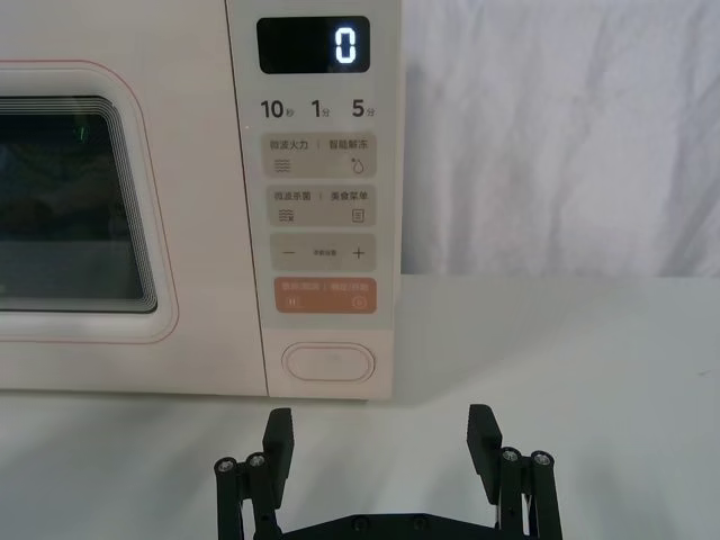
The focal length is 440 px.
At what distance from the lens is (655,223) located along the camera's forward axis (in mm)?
548

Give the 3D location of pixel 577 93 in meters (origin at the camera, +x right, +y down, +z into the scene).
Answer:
(0.248, -0.203, 0.499)

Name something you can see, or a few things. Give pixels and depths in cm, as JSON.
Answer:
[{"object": "orange key", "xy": [324, 295], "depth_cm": 25.7}, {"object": "button", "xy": [327, 362], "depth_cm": 27.6}]

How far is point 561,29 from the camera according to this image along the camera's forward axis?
476 mm

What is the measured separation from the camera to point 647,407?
29.9 cm

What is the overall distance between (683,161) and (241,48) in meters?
0.536

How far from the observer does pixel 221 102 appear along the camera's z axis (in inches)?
8.61

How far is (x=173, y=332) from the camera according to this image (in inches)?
10.76

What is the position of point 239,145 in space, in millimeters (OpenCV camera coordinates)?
(-62, -65, 227)

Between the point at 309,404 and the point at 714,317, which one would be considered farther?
the point at 714,317

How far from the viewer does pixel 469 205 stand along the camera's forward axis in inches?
22.03

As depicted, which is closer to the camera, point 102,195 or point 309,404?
point 102,195

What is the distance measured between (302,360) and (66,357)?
6.09 inches

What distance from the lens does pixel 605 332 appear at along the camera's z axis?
38.7cm

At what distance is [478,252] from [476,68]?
0.223m

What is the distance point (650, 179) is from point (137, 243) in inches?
22.04

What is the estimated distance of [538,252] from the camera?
0.577 metres

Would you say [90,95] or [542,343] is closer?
[90,95]
